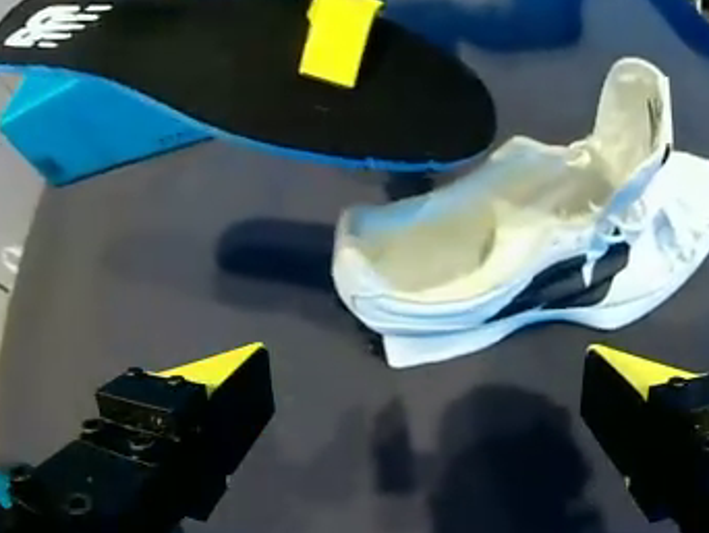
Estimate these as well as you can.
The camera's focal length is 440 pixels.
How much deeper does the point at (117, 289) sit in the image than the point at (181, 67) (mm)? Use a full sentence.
Seen from the camera, the point at (117, 289) lies further off than the point at (181, 67) by about 274 mm.
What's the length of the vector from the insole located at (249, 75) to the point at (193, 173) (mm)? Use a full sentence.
Going straight from the insole located at (249, 75) to the point at (193, 173) covers 341 mm.
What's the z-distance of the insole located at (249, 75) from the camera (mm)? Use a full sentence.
The insole located at (249, 75) sits 147 mm from the camera.
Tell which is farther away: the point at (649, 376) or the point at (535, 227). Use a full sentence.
Checking the point at (649, 376) against the point at (535, 227), the farther from the camera turns out to be the point at (535, 227).
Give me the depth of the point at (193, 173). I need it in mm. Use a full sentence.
Seen from the camera, the point at (193, 173) lies at a depth of 456 mm.
